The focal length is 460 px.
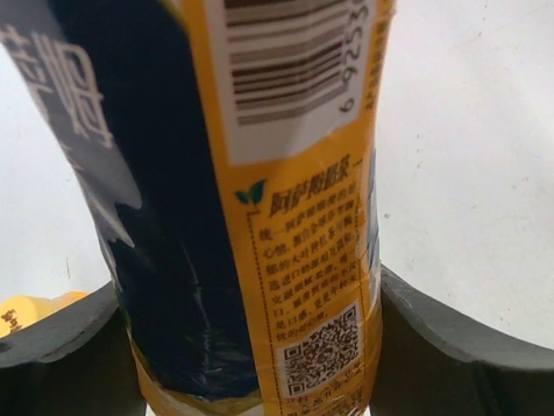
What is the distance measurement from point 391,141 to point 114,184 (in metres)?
0.403

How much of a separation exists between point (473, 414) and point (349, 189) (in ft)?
0.123

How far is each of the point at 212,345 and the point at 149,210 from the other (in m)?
0.031

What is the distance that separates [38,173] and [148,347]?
20.65 inches

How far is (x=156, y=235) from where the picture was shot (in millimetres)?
69

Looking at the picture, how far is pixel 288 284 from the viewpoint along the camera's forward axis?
75 mm

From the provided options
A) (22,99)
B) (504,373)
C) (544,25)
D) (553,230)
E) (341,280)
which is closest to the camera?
(504,373)

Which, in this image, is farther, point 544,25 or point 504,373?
point 544,25

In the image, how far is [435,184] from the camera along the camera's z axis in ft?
1.360

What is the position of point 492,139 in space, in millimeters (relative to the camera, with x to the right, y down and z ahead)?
(196, -62, 416)

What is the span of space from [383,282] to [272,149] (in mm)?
69

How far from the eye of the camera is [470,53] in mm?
452

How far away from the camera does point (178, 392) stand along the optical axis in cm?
9.4

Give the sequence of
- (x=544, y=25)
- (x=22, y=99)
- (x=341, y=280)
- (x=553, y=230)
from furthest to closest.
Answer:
1. (x=22, y=99)
2. (x=544, y=25)
3. (x=553, y=230)
4. (x=341, y=280)

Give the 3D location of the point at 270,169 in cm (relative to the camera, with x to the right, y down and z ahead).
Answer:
(-0.1, -0.5, 6.2)

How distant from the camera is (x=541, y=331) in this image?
353 millimetres

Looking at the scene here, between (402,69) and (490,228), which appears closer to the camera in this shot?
(490,228)

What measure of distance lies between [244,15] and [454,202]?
39.0 cm

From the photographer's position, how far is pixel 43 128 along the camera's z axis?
0.563m

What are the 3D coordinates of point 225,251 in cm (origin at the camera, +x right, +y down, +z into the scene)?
(-0.8, 0.7, 6.9)

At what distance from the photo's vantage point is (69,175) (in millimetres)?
526

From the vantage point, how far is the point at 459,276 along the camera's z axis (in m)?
0.382

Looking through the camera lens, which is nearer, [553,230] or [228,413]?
[228,413]
